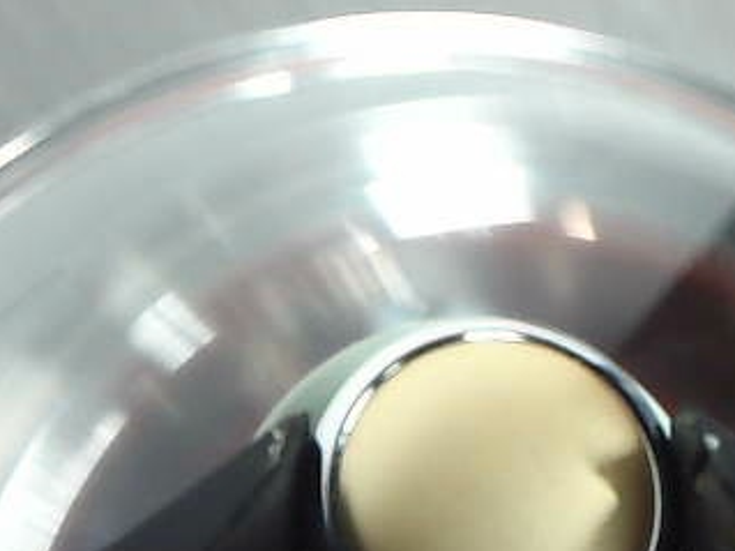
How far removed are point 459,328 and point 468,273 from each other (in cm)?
10.1

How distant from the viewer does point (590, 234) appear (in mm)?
225

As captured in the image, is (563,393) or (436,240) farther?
(436,240)

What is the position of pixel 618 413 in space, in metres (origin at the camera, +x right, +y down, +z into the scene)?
(0.029, 0.016, 0.118)

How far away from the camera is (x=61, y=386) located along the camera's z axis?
0.217m

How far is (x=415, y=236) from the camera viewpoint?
22.7 cm

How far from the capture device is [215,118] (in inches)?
9.23

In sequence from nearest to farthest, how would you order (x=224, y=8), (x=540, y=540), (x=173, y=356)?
(x=540, y=540), (x=173, y=356), (x=224, y=8)

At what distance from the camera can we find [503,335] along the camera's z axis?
124 mm

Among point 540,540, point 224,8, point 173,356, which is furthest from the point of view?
point 224,8

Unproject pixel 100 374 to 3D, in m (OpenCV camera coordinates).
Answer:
(-0.053, 0.020, 0.218)

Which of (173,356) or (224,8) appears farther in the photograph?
(224,8)

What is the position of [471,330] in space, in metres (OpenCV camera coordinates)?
(0.012, 0.007, 0.125)

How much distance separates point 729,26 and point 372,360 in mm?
386

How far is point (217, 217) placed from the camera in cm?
22.8

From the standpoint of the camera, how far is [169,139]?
23.3 cm

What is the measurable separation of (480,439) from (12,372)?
0.418 feet

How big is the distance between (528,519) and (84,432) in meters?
0.127

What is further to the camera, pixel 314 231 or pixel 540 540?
pixel 314 231

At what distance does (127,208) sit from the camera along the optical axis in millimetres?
227

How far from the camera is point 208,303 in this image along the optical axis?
22.3cm

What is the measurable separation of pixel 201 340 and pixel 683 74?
0.118 m

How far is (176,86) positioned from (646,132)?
4.09 inches
